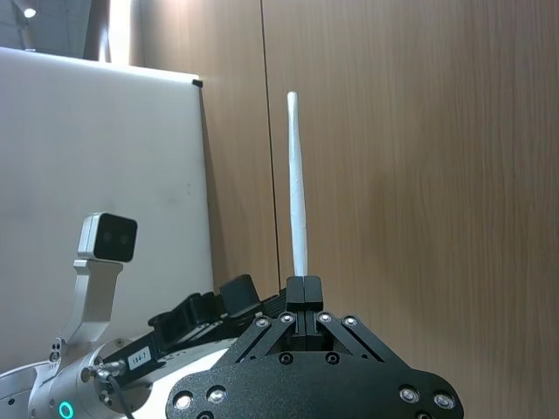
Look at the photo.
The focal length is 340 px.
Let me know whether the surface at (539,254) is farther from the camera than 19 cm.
Yes
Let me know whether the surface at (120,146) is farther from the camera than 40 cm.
Yes
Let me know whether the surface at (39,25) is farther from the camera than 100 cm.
Yes
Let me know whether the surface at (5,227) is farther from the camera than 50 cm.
Yes
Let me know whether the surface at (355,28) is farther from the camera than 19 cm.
Yes
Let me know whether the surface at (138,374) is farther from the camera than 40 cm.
No
